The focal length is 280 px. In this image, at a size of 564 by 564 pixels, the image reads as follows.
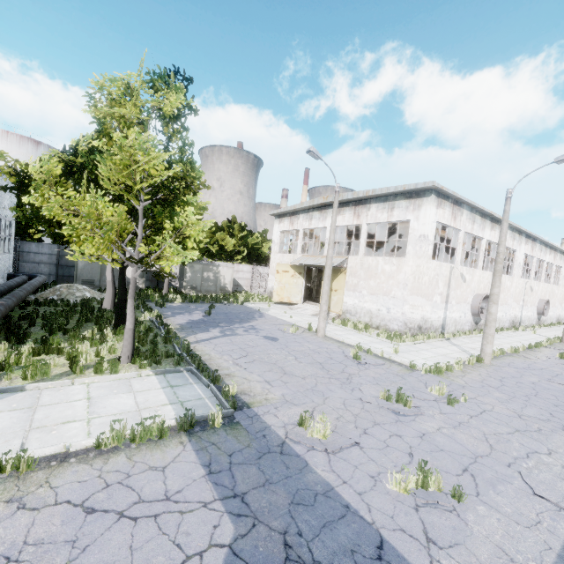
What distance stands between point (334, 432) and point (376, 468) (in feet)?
4.27

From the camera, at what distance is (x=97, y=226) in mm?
9055

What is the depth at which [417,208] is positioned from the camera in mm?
18922

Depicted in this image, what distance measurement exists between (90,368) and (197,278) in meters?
21.1

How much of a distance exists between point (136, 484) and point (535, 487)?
7460mm

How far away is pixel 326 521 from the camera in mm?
4328

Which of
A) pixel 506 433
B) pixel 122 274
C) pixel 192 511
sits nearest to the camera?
pixel 192 511

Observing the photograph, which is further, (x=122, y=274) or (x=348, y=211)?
(x=348, y=211)

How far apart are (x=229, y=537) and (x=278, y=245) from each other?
2965 centimetres

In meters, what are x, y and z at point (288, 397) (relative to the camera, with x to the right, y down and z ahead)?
(0.20, 3.43, 8.34)

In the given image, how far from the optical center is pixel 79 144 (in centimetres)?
1241

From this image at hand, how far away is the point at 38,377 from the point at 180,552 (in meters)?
6.98

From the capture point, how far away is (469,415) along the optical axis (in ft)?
27.7

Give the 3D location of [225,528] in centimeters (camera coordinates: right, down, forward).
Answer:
(-81, 352, 404)

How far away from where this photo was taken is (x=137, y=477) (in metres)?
4.79

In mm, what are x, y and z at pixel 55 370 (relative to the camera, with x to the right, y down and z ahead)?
(-6801, 2665, 8484)

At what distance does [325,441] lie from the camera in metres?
6.39

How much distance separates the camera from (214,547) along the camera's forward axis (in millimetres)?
3748

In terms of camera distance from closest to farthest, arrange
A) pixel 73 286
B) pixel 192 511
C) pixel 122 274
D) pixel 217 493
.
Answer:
pixel 192 511 → pixel 217 493 → pixel 122 274 → pixel 73 286

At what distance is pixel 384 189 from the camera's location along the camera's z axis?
2038 centimetres

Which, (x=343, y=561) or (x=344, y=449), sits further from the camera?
(x=344, y=449)

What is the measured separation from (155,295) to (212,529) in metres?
22.9
